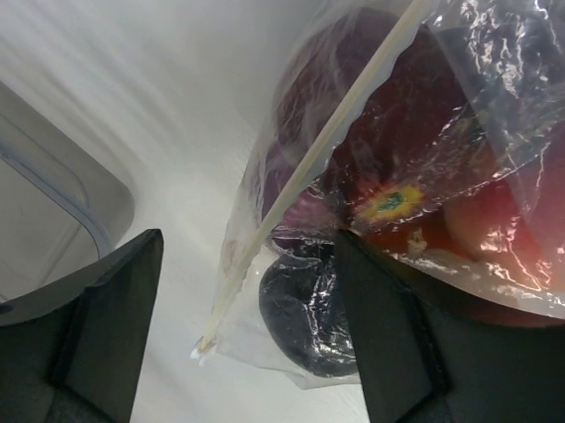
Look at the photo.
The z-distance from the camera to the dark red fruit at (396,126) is 13.3 centimeters.
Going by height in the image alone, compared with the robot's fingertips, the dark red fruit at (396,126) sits higher.
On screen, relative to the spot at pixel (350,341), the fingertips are higher.
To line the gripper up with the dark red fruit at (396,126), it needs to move 5.2 centimeters to the right.
